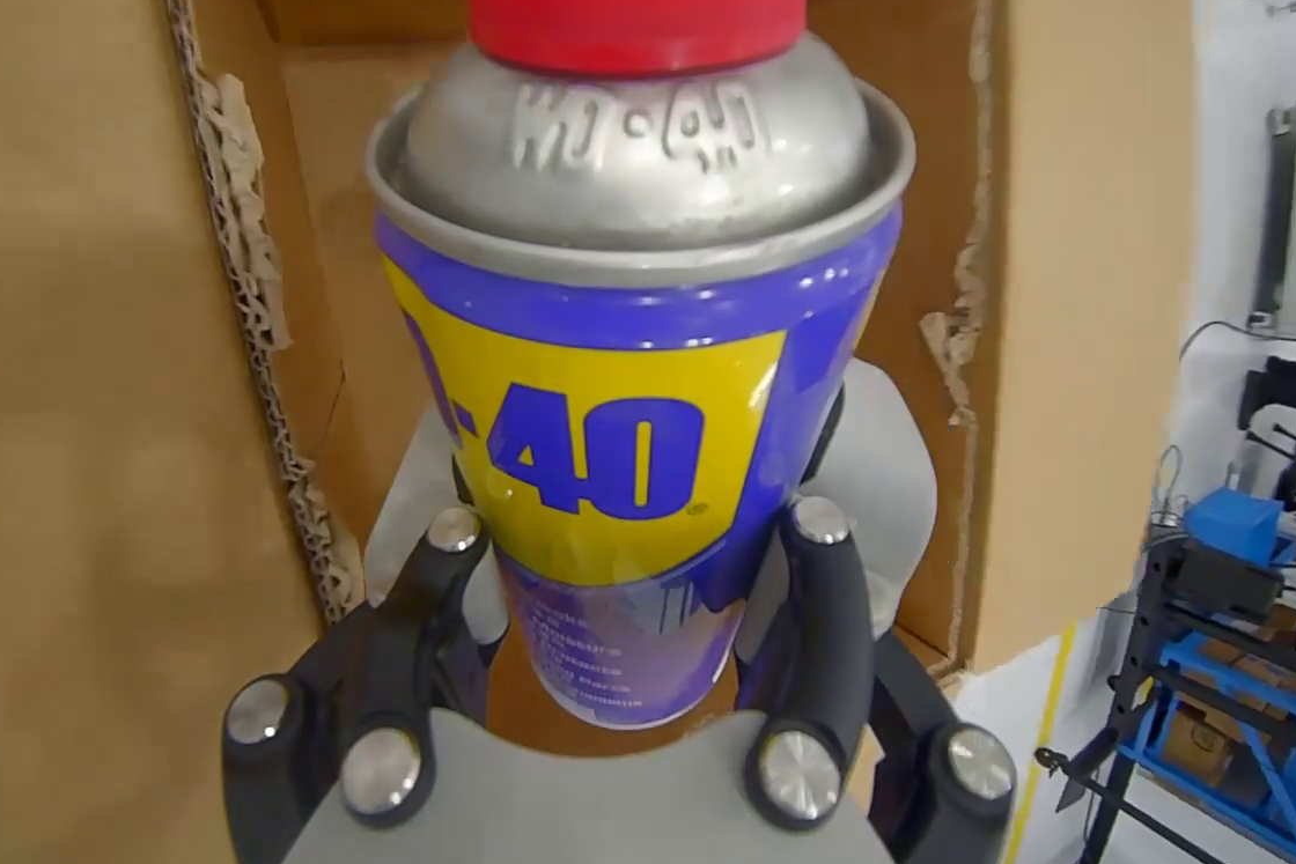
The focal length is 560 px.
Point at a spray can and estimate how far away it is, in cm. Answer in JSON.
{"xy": [640, 215], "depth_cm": 5.4}
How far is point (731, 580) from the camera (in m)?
0.095
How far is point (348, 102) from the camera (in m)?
0.237
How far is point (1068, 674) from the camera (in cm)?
203.0
